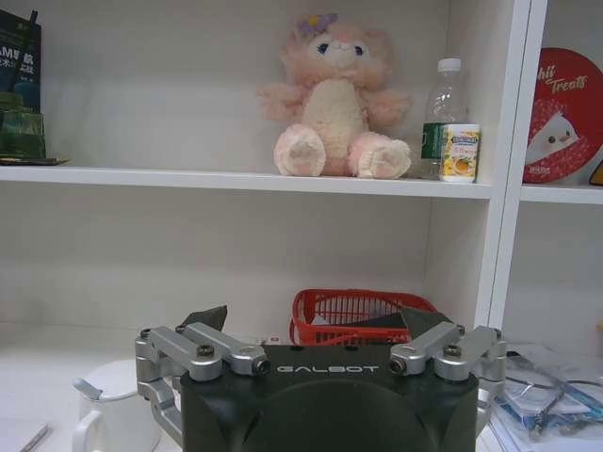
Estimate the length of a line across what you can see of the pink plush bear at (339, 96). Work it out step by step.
Actual size ~ 23.1 cm
Opposite edges: (261, 98), (406, 95)
Size in pixels = sqrt((406 - 261)**2 + (98 - 95)**2) = 145 px
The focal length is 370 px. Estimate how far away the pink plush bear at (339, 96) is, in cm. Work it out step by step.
Depth = focal length * actual size / size in pixels = 370 * 23.1 / 145 = 58.9 cm
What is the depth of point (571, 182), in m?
0.673
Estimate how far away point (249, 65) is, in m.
0.681
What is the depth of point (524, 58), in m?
0.440
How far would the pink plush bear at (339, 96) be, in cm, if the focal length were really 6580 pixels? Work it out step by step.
Depth = focal length * actual size / size in pixels = 6580 * 23.1 / 145 = 1048.3 cm
